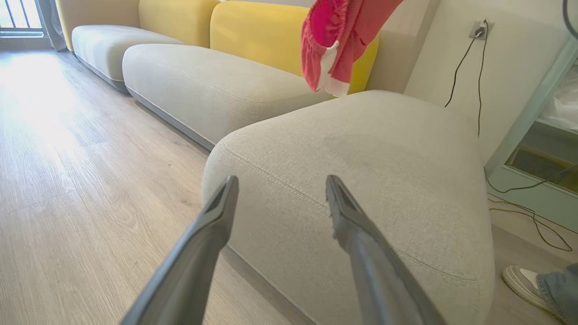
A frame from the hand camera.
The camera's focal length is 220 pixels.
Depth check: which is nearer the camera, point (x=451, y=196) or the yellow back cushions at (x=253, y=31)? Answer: Point (x=451, y=196)
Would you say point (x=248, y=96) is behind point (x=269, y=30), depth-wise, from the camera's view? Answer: No
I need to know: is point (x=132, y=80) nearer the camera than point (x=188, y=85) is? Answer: No
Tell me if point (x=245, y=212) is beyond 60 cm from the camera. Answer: No
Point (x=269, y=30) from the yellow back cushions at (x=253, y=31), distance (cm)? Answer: 13.6 cm
